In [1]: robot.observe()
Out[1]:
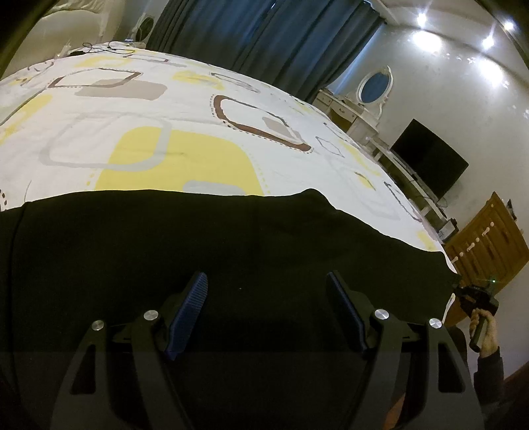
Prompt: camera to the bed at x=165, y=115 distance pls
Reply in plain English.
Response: The bed at x=165, y=115 is at a depth of 0.262 m.

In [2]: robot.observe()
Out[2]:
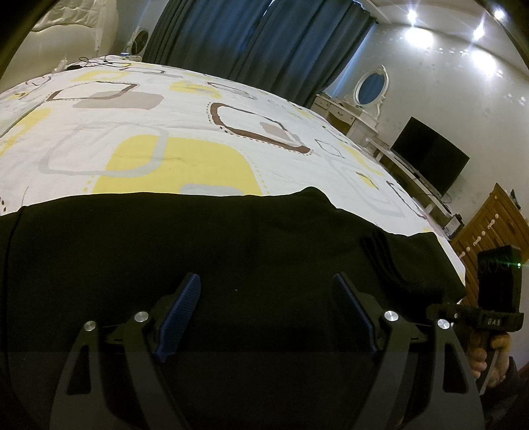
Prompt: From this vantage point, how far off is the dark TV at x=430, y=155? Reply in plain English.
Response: Measured from the camera, the dark TV at x=430, y=155 is 1.450 m away.

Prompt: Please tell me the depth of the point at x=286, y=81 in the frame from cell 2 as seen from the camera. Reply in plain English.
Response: The point at x=286, y=81 in the frame from cell 2 appears at a camera distance of 2.575 m.

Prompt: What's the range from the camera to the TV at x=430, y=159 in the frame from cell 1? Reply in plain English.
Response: From the lens, the TV at x=430, y=159 in the frame from cell 1 is about 1.465 m away.

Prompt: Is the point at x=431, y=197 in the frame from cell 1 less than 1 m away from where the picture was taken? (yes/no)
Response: no

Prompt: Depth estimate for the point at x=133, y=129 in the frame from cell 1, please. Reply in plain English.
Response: From where the picture was taken, the point at x=133, y=129 in the frame from cell 1 is about 0.203 m away.

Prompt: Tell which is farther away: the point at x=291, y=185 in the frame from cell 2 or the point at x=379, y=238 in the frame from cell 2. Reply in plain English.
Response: In terms of distance to the camera, between the point at x=291, y=185 in the frame from cell 2 and the point at x=379, y=238 in the frame from cell 2 the larger belongs to the point at x=291, y=185 in the frame from cell 2.

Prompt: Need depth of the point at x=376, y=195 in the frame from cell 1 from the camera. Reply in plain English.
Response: The point at x=376, y=195 in the frame from cell 1 is at a depth of 0.511 m.

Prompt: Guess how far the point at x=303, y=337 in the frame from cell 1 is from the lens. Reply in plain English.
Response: The point at x=303, y=337 in the frame from cell 1 sits 0.117 m from the camera.

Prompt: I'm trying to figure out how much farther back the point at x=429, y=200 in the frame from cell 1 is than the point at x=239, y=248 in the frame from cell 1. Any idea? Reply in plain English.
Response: The range offset of the point at x=429, y=200 in the frame from cell 1 beyond the point at x=239, y=248 in the frame from cell 1 is 1.245 m.

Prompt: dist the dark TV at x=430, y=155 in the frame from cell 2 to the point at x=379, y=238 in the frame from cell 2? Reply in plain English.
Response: Taking depth into account, the dark TV at x=430, y=155 in the frame from cell 2 and the point at x=379, y=238 in the frame from cell 2 are 2.050 m apart.

